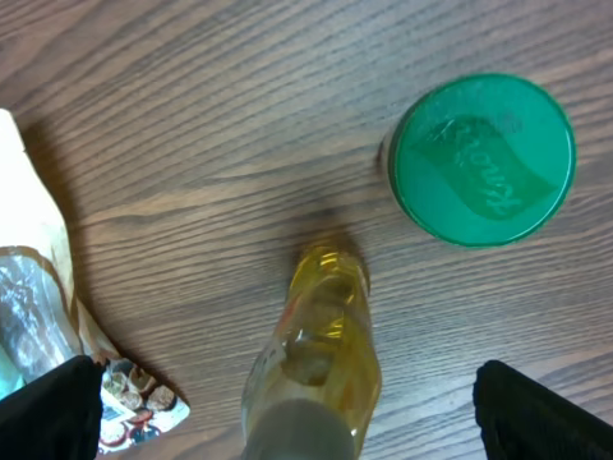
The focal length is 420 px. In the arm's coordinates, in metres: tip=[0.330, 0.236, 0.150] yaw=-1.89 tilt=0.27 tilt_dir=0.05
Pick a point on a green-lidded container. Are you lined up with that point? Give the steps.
Green-lidded container: at (479, 145)
Where the gripper would land: (326, 240)
Gap right in the image ≈ 0.060 m
Gap up in the image ≈ 0.056 m
Image right, in the arm's axes = (cos(yaw), sin(yaw)) = (cos(-1.89), sin(-1.89)) = (-0.314, -0.949)
Image up, in the arm's axes = (-sin(yaw), cos(yaw)) = (0.949, -0.314)
Move = gap right · image right + gap up · image up = 0.060 · (-0.314, -0.949) + 0.056 · (0.949, -0.314) = (0.034, -0.075) m
Target = tip + move = (0.330, 0.236) + (0.034, -0.075) = (0.364, 0.161) m
Distance to move = √(0.034² + (-0.075)²) = 0.082 m
Lined up (within 0.02 m)? 0.082 ≥ 0.02, so no
